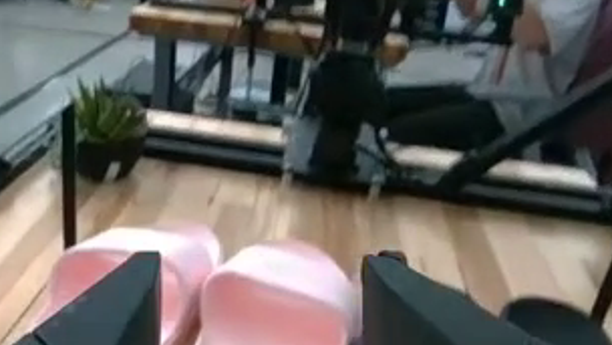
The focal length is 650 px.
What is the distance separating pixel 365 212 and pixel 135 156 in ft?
0.931

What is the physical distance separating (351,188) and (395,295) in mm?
753

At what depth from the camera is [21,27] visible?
5.016 metres

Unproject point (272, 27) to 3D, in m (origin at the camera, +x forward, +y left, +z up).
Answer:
(1.883, 0.102, 0.417)

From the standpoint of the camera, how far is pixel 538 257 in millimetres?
747

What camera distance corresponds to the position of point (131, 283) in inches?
3.51

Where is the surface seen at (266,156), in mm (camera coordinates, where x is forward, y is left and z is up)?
(883, 56, 22)

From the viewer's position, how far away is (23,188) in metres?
0.722

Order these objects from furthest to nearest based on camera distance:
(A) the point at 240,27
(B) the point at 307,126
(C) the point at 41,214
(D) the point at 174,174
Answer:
(A) the point at 240,27 → (B) the point at 307,126 → (D) the point at 174,174 → (C) the point at 41,214

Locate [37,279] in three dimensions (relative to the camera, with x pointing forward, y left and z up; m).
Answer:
(0.561, 0.243, -0.096)

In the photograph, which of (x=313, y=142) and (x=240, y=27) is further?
(x=240, y=27)

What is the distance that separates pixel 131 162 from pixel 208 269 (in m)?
0.368

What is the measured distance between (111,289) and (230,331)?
0.345 meters

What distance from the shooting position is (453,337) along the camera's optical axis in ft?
0.254

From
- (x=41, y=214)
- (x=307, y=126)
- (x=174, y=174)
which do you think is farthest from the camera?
(x=307, y=126)

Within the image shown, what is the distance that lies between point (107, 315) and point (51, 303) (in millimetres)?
373

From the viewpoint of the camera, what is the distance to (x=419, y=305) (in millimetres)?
87

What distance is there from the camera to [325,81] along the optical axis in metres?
0.802

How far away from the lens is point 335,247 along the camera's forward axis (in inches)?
27.60

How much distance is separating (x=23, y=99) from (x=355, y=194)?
10.879 feet

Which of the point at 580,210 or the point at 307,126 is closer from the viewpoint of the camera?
the point at 580,210

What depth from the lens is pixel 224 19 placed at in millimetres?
1886

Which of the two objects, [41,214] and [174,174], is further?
[174,174]
